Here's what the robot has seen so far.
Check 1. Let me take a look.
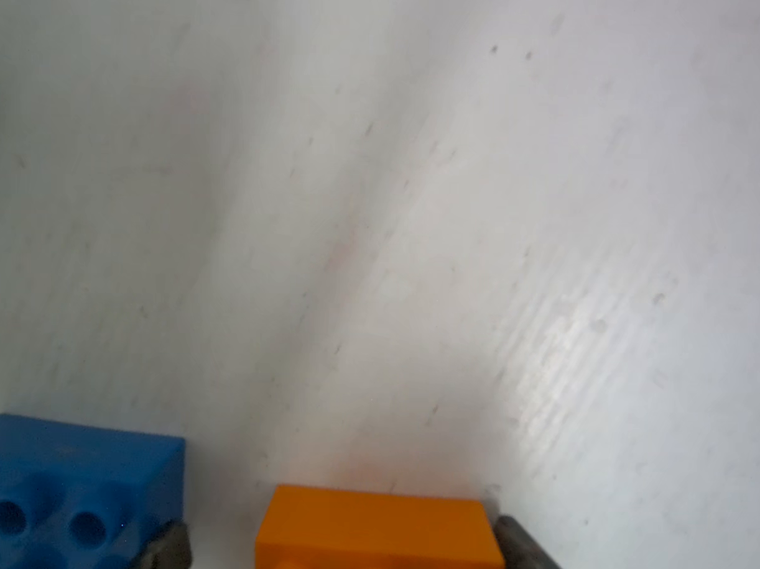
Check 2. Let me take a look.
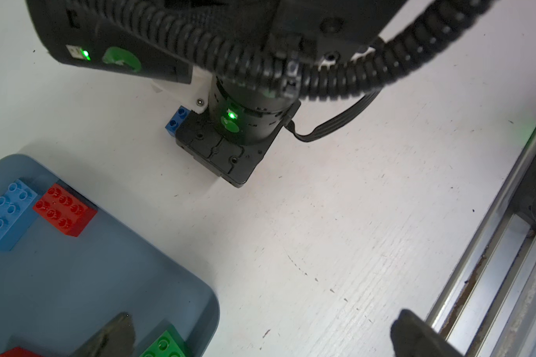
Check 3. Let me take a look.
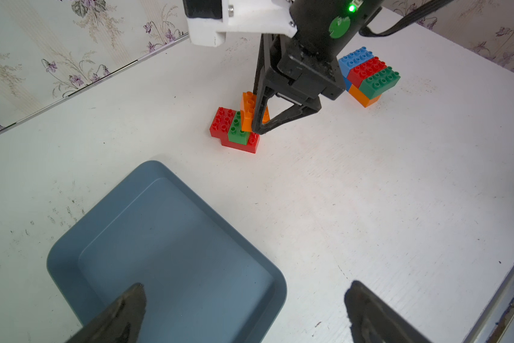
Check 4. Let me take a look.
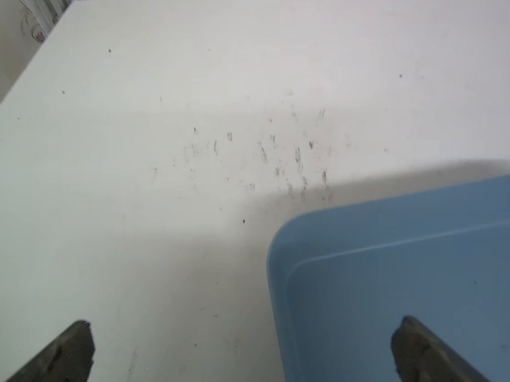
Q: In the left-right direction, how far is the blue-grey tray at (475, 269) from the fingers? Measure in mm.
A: right: 128
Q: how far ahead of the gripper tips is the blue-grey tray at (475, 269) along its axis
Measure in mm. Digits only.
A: 63
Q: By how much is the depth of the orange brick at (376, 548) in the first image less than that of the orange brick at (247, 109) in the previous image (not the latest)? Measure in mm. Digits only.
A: 165
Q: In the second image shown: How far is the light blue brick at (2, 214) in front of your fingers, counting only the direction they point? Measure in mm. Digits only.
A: 164
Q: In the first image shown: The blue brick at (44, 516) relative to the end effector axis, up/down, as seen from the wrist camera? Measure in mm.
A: up: 16
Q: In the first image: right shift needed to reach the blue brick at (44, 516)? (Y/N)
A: N
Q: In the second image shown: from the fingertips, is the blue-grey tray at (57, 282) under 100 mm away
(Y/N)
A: N
